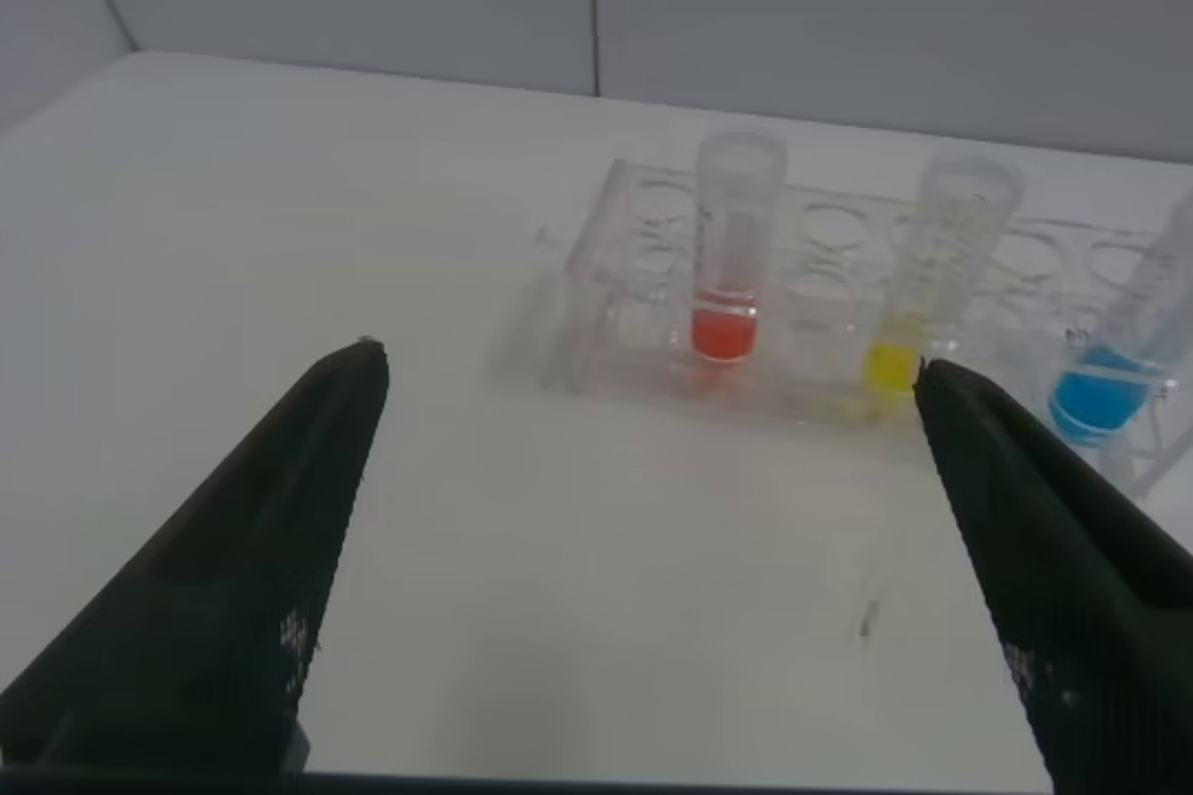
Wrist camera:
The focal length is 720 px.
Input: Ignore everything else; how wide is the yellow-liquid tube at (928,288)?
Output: About 28 millimeters.
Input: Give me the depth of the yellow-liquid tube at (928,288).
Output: About 256 millimeters.
